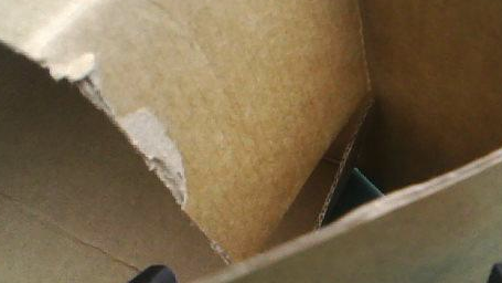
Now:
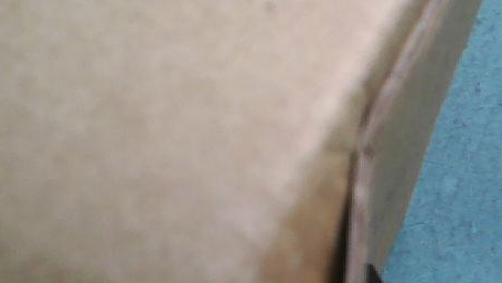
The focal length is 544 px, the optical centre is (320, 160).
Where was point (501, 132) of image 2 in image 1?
hidden
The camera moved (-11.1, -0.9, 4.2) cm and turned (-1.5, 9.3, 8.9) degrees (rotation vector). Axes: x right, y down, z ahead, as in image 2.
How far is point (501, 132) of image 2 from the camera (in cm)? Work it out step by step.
Same point in image 1: hidden, so can't triangulate
Estimated depth ≈ 26.1 cm
